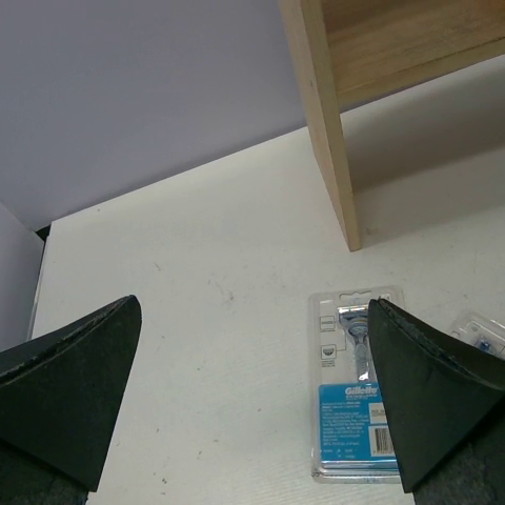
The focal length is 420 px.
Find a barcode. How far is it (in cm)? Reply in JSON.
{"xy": [380, 436], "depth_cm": 35.5}
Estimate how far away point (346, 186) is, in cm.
42.7
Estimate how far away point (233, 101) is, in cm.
62.1
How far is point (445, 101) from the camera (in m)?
0.623
